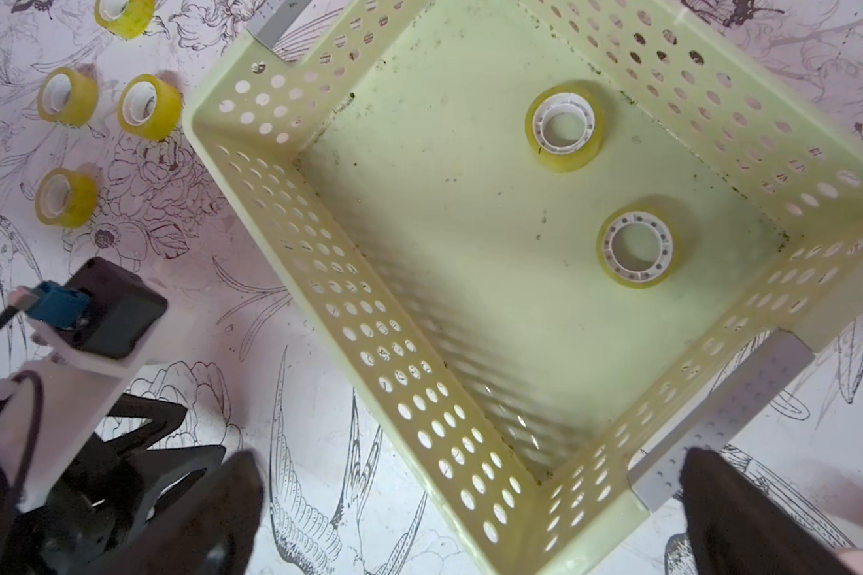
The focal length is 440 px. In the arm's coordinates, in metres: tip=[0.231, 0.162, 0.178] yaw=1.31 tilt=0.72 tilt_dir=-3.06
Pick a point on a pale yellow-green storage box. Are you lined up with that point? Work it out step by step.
Pale yellow-green storage box: pixel (521, 370)
Spot straight below the gripper: (557, 386)
Error right in the picture ~ -0.021 m
Error up in the picture ~ 0.008 m
Picture right, in the arm's axes = (cos(yaw), sin(yaw)) = (cos(1.31), sin(1.31)) = (0.258, 0.966)
Picture up, in the arm's axes = (-sin(yaw), cos(yaw)) = (-0.966, 0.258)
Move = error right * picture right + error up * picture up = -0.021 * (0.258, 0.966) + 0.008 * (-0.966, 0.258) = (-0.013, -0.018) m
Target = tip + move = (0.231, 0.162) + (-0.013, -0.018) = (0.218, 0.144) m
Distance to move = sqrt((-0.013)**2 + (-0.018)**2) = 0.022 m
Lined up (within 0.02 m)? 0.022 >= 0.02, so no
